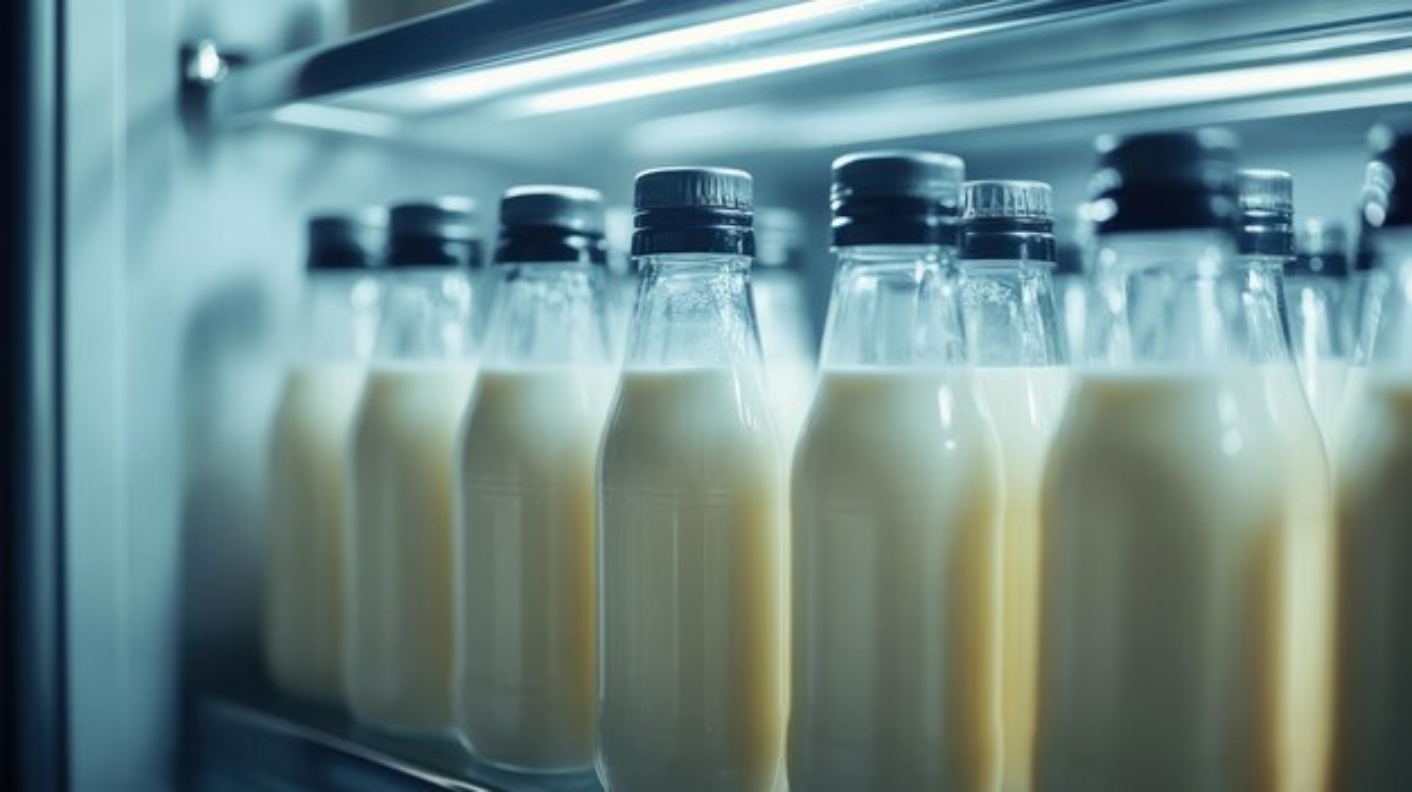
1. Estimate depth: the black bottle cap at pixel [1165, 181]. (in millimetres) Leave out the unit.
478
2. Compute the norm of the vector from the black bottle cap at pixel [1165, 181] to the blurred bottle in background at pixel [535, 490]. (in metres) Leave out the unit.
0.235
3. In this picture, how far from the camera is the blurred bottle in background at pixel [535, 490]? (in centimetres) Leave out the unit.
61.5
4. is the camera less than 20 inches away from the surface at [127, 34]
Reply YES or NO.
NO
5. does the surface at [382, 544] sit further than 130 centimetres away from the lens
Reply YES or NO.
NO
